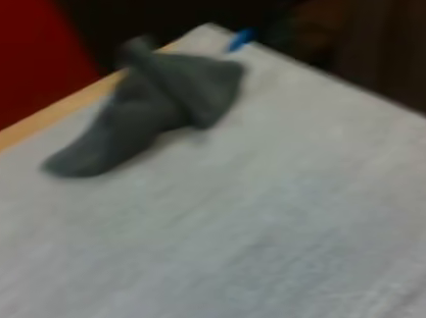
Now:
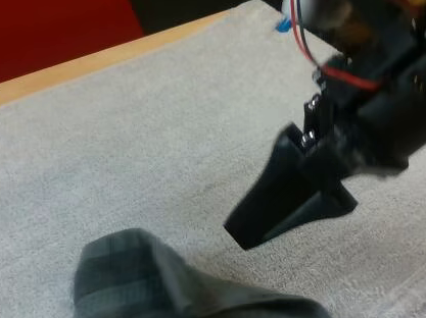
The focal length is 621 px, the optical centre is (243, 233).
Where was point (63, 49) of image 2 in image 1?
[21, 107]
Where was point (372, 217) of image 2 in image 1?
[343, 219]
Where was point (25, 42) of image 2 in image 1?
out of view
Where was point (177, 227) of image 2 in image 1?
[150, 264]
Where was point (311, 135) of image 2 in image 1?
moved
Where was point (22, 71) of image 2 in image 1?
out of view
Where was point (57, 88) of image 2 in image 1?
[15, 147]
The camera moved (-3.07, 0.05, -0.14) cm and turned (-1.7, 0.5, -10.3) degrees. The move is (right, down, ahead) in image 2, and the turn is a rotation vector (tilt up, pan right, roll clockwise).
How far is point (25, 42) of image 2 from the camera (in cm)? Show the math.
In image 1: out of view, so can't triangulate
Depth by eye ≈ 87.3 cm
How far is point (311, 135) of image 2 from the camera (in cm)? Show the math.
In image 1: it moved, so can't triangulate
Depth by eye ≈ 35.2 cm
